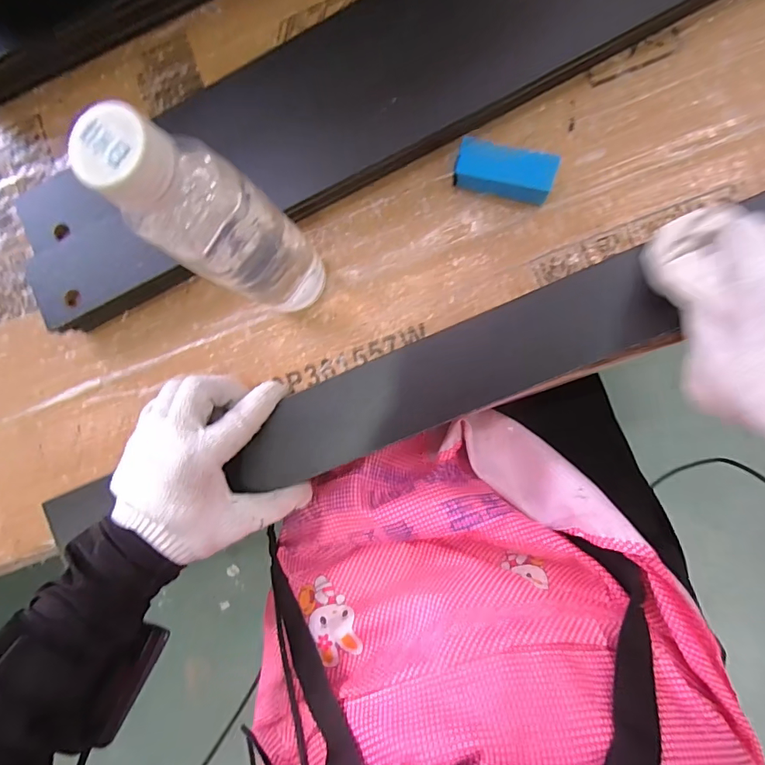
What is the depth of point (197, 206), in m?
0.228
